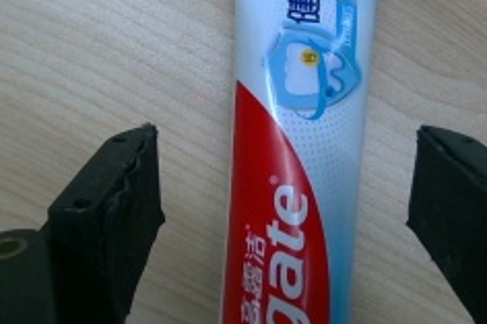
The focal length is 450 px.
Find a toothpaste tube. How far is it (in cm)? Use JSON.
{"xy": [298, 151], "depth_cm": 12.9}
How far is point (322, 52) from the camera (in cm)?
13.7
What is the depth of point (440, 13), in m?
0.165
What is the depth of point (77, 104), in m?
0.154
